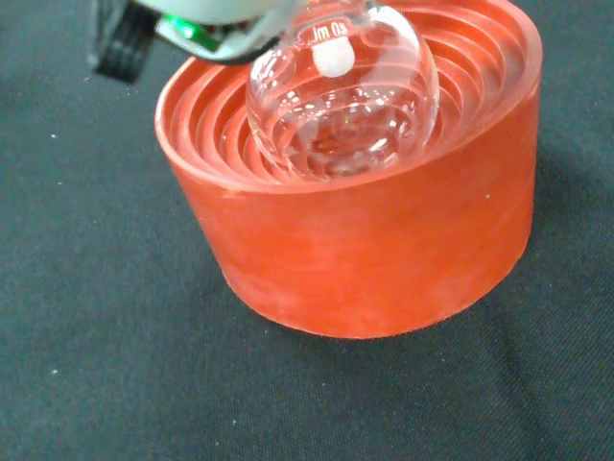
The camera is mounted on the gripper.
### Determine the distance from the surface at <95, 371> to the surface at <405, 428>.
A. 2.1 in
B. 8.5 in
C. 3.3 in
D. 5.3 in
C. 3.3 in

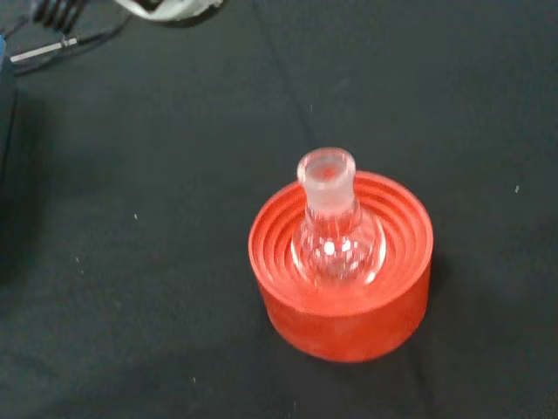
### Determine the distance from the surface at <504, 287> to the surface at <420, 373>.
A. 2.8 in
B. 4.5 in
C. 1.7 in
A. 2.8 in

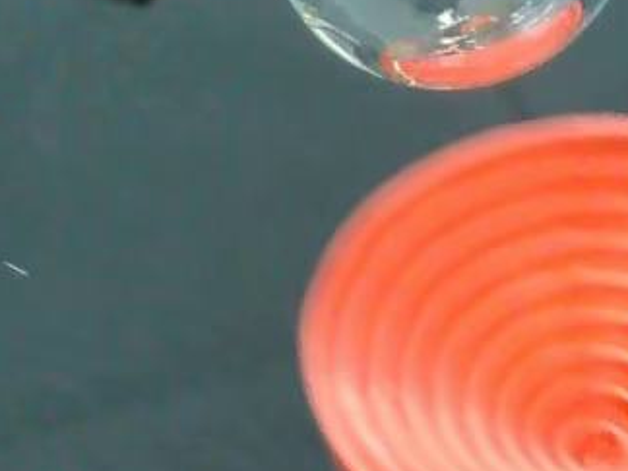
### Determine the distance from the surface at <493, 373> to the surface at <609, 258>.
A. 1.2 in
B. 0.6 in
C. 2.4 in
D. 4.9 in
A. 1.2 in

